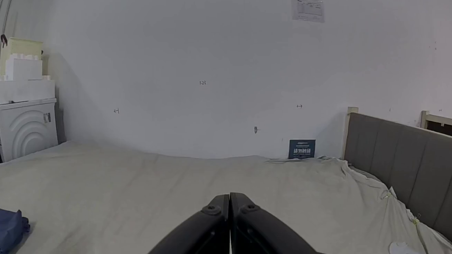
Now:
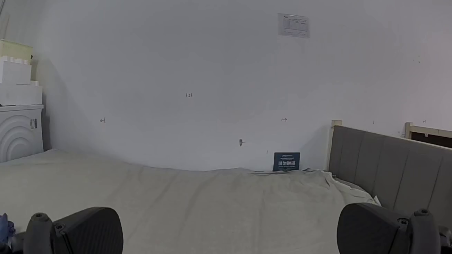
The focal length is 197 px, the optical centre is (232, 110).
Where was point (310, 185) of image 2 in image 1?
[326, 174]
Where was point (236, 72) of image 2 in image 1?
[250, 59]
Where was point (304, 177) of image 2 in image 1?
[319, 165]
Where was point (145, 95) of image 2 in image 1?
[158, 85]
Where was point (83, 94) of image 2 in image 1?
[96, 85]
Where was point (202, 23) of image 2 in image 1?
[214, 9]
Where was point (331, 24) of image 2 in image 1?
[345, 9]
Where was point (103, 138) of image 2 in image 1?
[117, 128]
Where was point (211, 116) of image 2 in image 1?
[226, 104]
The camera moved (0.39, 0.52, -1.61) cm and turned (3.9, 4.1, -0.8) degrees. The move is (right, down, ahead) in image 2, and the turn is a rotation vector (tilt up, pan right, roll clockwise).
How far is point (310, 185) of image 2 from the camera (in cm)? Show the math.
Same point in image 1: (326, 174)
Lens distortion: too large to triangulate
Estimated depth: about 90.6 cm
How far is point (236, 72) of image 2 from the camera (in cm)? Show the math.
Same point in image 1: (250, 59)
Lens distortion: small
Without the rotation = (250, 59) rotated by (-3.9, -4.1, 0.8) degrees = (236, 73)
Parallax in y = 73 - 72 = 1 px, too small to triangulate
Estimated depth: about 121.8 cm
